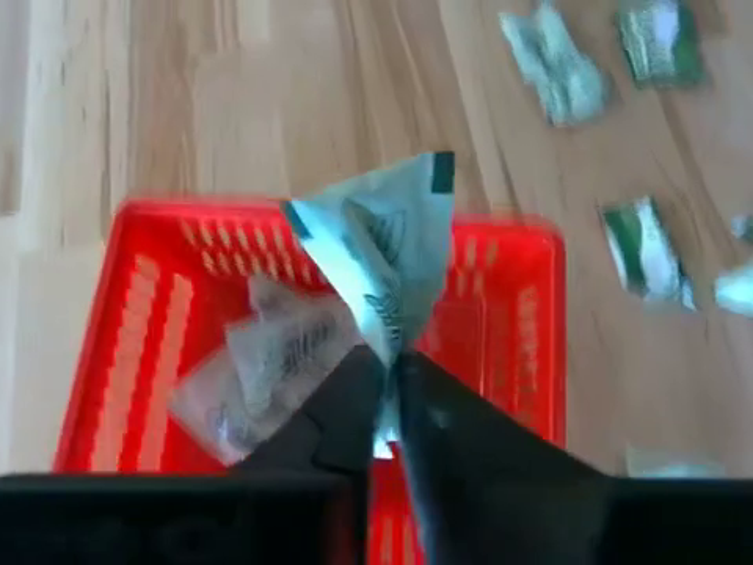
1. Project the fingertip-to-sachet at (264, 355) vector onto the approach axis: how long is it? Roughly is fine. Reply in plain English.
78 mm ahead.
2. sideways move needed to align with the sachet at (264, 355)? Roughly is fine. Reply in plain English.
Something like 42 mm left.
